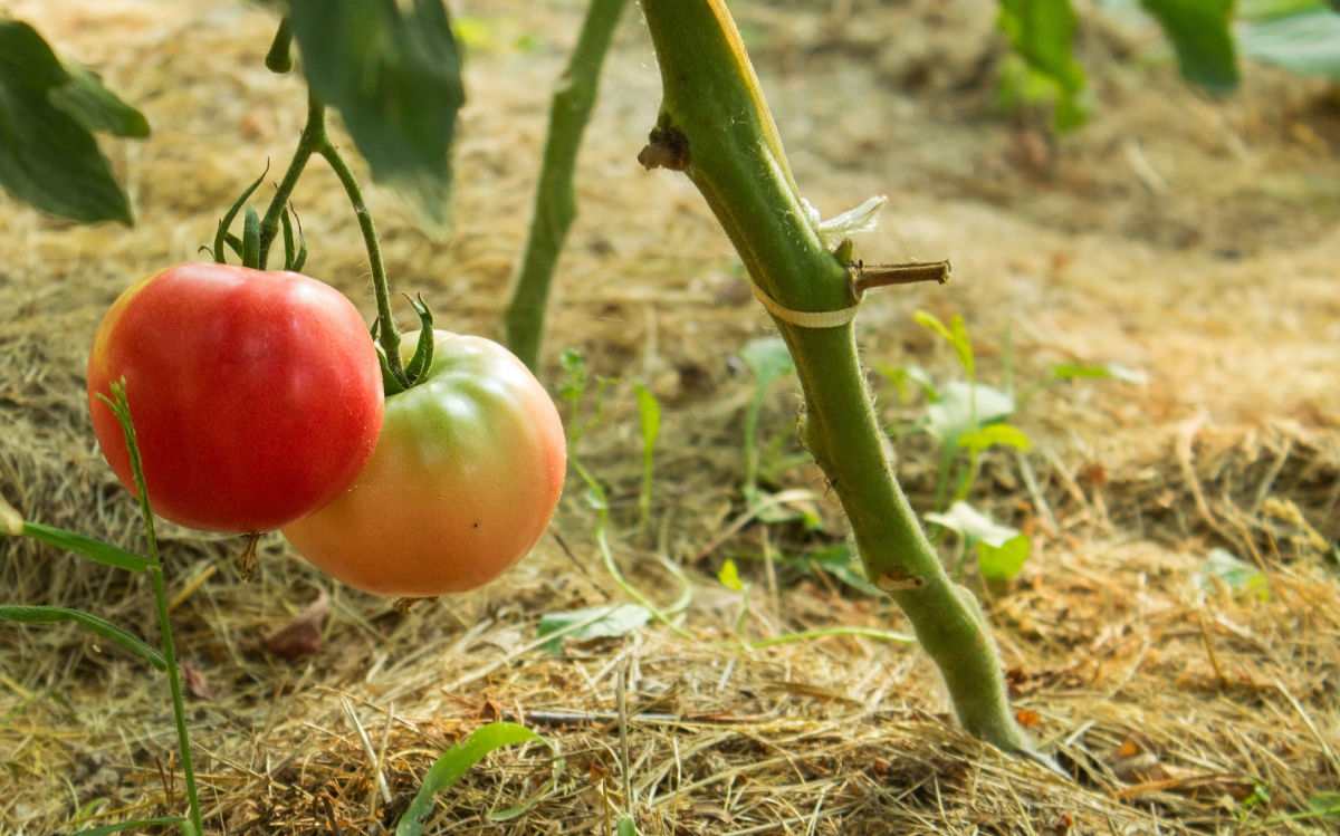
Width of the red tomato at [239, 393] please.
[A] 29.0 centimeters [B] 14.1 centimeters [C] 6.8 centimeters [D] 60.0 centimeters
C
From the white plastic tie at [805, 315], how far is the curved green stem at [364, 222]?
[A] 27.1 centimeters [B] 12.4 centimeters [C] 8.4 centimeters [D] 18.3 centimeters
B
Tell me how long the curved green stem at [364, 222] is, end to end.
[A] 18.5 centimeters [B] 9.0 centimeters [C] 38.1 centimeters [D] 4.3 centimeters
B
